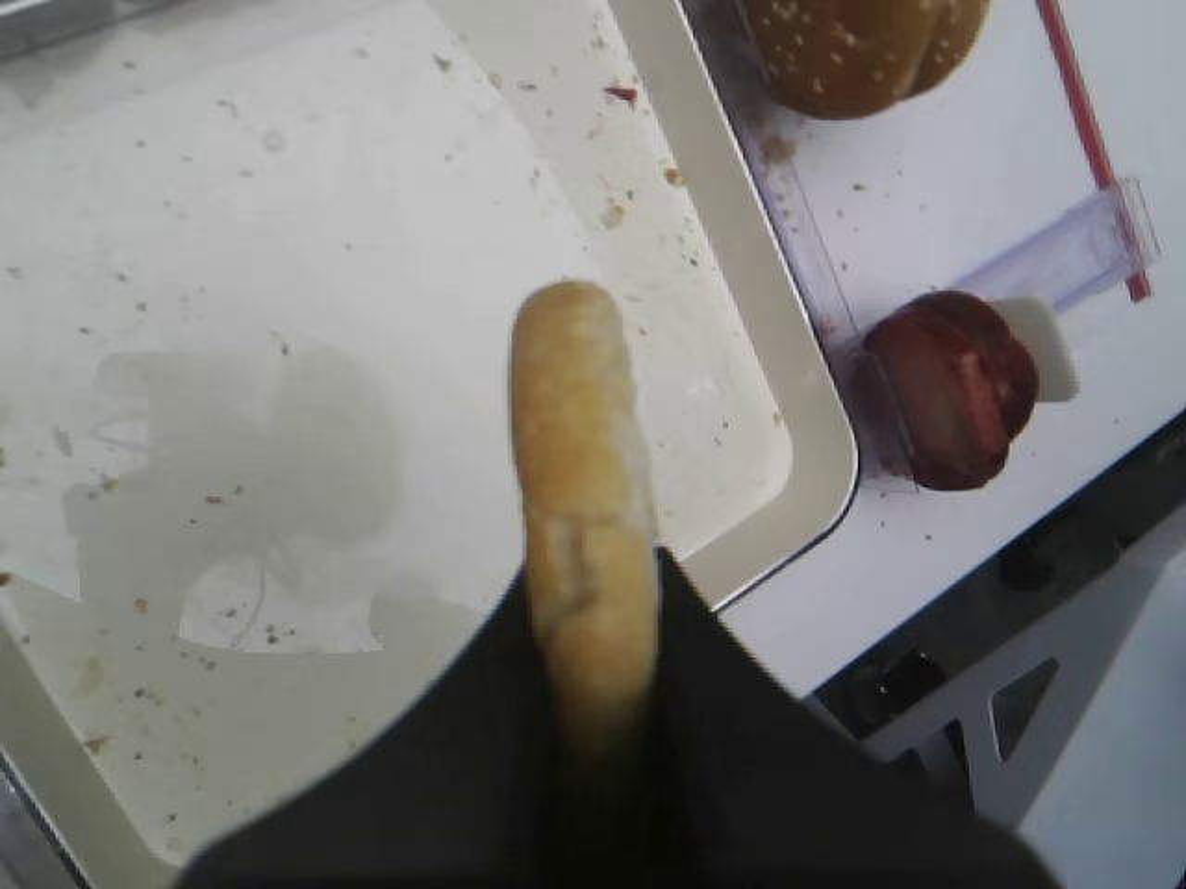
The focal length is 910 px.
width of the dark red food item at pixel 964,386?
About 45 mm

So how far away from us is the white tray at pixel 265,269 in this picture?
About 254 mm

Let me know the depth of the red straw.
About 380 mm

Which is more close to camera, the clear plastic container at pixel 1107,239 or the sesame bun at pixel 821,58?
The sesame bun

